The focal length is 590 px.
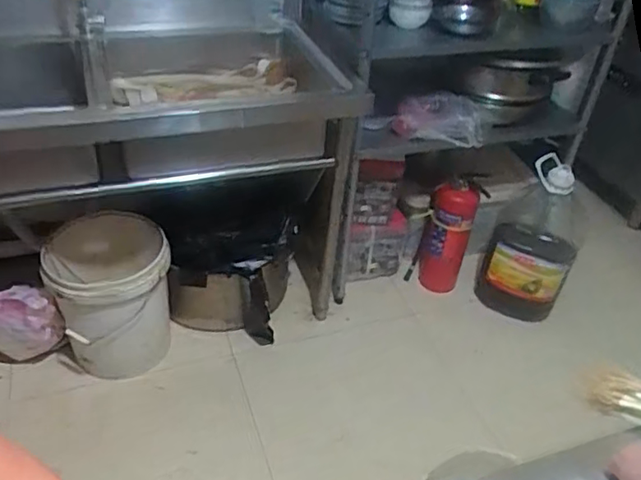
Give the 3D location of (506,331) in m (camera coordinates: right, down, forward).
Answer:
(0.570, 0.281, 1.812)

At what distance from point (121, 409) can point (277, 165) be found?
743 mm

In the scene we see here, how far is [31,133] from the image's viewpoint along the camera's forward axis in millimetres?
1109

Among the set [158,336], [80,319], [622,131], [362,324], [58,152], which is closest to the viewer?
[58,152]

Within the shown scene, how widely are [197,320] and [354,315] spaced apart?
0.466m

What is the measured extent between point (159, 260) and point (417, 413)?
907 millimetres

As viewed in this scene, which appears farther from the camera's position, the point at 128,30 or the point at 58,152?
the point at 128,30

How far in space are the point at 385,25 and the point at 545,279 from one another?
873 millimetres

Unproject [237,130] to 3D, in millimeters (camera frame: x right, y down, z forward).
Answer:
(-181, -240, 1296)

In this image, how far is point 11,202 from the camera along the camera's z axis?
1248 millimetres

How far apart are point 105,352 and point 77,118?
2.025 feet

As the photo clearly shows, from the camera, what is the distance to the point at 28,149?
1.134 meters

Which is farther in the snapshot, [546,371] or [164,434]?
[546,371]

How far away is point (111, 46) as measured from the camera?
148.5 centimetres

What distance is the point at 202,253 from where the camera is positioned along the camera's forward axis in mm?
1579

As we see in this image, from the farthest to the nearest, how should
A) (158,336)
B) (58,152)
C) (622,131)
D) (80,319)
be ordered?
1. (622,131)
2. (158,336)
3. (80,319)
4. (58,152)

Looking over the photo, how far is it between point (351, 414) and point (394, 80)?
38.12 inches

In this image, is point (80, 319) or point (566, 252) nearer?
point (80, 319)

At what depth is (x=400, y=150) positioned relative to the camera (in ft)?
5.205

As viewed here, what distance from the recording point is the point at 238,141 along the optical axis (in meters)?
1.333

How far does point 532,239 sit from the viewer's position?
1.759m

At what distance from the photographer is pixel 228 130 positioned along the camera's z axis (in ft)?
4.205

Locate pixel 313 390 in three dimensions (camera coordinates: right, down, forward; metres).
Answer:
(-0.021, 0.447, 1.753)
